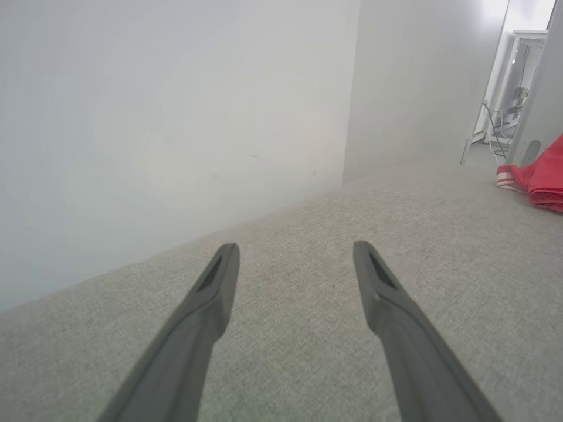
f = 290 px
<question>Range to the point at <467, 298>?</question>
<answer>It's 18.9 cm away.</answer>
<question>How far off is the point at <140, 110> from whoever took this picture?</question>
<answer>I'd estimate 35.4 cm.</answer>
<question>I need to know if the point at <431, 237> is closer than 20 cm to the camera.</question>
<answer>no</answer>
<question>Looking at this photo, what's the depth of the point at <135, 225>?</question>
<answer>Estimated at 39.6 cm.</answer>
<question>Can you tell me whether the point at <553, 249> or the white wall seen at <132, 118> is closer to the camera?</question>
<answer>The point at <553, 249>, I think.</answer>
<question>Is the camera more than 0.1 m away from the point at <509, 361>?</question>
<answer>yes</answer>
